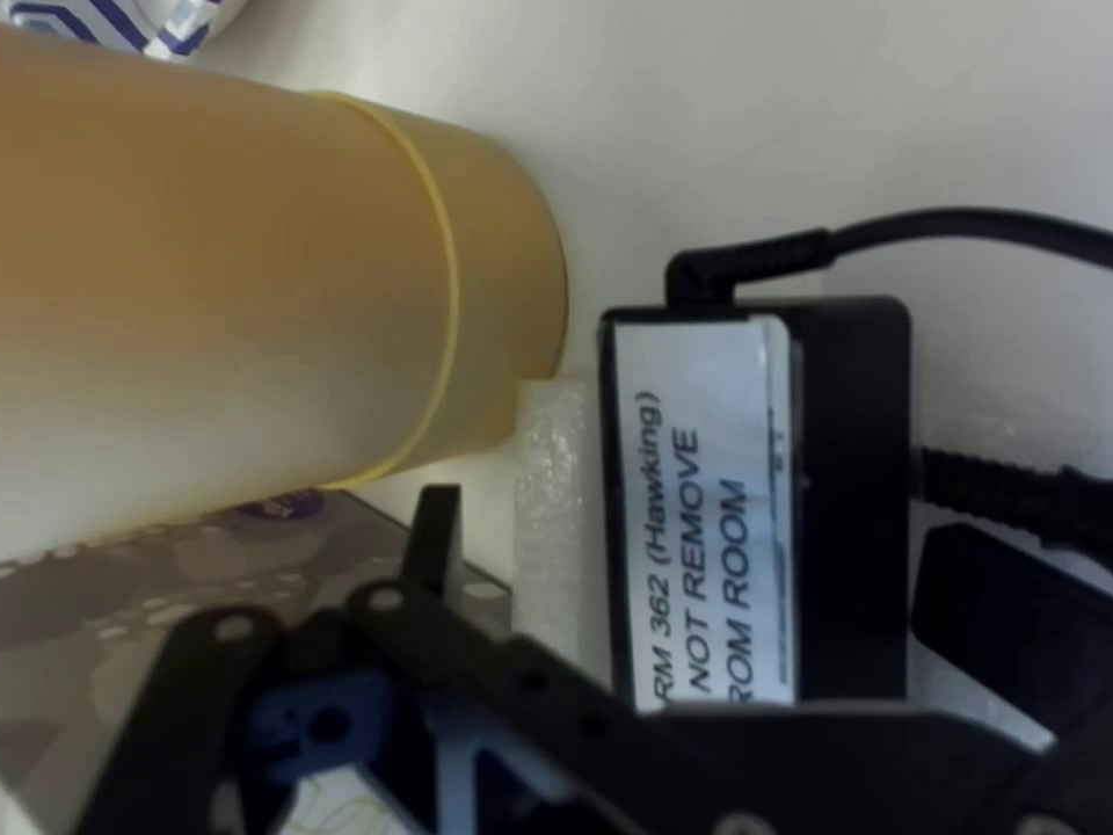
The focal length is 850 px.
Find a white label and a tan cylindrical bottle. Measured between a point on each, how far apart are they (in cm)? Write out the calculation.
White label: pixel (699, 369), depth ≈ 13.3 cm
Tan cylindrical bottle: pixel (174, 293), depth ≈ 12.6 cm
Offset across the image ≈ 8.0 cm
Depth offset = 13.3 - 12.6 = 0.7 cm
Distance = √(offset across the image² + depth offset²) = √(8.0² + 0.7²) = 8.0 cm
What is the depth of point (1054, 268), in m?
0.155
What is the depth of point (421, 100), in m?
0.232
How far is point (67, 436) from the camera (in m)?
0.121
